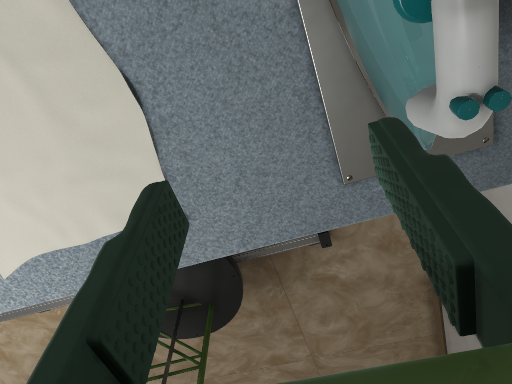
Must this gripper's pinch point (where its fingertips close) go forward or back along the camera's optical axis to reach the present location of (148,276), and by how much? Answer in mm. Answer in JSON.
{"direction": "back", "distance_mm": 36}

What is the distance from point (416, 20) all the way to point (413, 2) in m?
0.011

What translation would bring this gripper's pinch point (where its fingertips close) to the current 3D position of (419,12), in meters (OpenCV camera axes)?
(0.096, -0.104, 0.094)

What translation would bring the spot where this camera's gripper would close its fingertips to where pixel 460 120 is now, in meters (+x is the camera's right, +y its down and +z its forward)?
(0.113, -0.034, 0.077)

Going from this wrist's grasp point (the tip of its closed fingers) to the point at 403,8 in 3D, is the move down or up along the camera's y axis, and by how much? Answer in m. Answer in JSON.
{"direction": "up", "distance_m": 0.106}

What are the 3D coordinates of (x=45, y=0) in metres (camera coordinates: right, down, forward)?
(-0.174, -0.158, 0.317)

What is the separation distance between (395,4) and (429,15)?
0.073 feet

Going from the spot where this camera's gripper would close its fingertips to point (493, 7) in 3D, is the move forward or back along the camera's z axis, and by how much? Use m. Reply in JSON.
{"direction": "forward", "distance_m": 0.040}

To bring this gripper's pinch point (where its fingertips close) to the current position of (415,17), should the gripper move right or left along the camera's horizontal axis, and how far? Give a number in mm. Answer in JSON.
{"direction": "right", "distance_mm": 95}

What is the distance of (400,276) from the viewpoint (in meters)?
1.587

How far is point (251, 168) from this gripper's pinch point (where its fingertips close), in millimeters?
255

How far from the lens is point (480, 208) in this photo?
7.9 centimetres

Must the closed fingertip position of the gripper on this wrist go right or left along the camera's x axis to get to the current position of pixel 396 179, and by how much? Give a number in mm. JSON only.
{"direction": "right", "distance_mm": 31}

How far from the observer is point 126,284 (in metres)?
0.098

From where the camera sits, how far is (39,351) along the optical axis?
187.7 centimetres

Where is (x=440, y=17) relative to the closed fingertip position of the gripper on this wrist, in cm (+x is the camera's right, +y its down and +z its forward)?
(8.8, -8.1, 5.0)

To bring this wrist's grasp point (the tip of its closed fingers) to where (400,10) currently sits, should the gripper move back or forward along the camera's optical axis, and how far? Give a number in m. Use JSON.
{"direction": "forward", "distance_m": 0.095}

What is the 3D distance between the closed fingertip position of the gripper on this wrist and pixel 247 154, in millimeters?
248

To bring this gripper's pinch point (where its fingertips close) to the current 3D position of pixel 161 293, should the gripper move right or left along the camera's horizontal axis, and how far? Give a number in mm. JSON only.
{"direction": "left", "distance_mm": 34}
